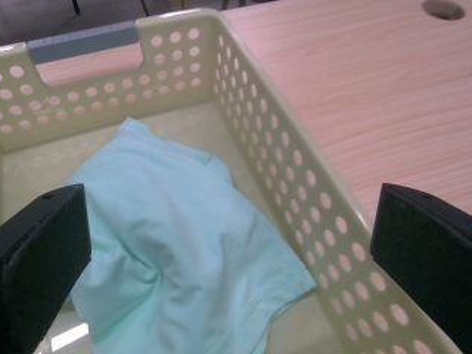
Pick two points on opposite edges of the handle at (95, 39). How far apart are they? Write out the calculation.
Physical size ≈ 7.6 cm
Endpoints: (30, 53), (136, 32)
Size in the image = √((136 − 30)² + (53 − 32)²) = 108 px
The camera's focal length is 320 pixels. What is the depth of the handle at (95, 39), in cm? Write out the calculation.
Depth = focal length × physical size / size in the image = 320 × 7.6 / 108 = 22.5 cm
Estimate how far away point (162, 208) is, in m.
0.195
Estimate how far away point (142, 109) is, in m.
0.290
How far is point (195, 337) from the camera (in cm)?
16.1
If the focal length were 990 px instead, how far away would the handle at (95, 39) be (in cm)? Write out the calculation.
Depth = focal length × physical size / size in the image = 990 × 7.6 / 108 = 69.7 cm
